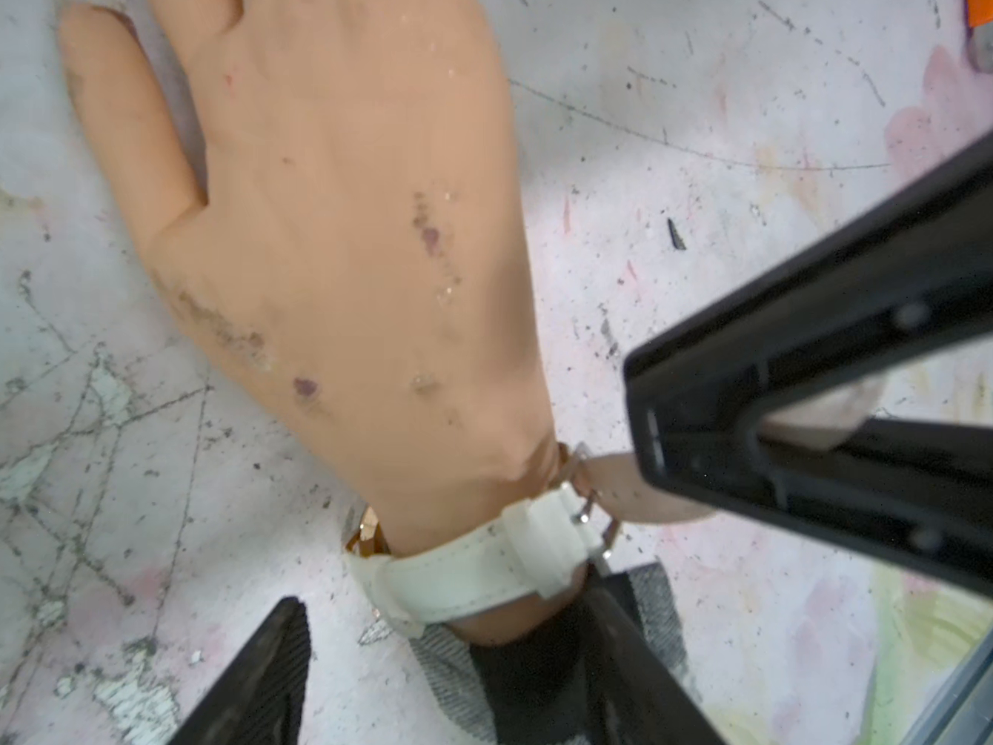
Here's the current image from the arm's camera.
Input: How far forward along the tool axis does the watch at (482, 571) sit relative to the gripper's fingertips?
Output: 7 millimeters
